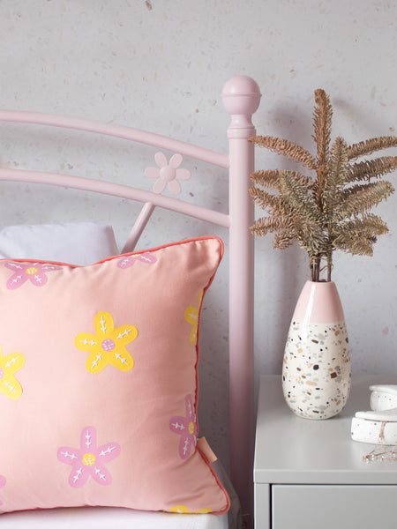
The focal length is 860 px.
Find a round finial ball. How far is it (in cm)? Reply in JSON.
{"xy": [241, 95], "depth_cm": 153.4}
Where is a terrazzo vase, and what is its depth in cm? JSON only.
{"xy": [318, 353], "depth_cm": 140.9}
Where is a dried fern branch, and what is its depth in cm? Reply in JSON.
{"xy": [322, 125], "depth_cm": 146.1}
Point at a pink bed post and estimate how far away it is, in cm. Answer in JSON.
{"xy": [240, 280], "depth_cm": 159.2}
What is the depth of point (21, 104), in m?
1.68
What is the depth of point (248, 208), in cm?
157.5
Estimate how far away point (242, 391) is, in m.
1.61
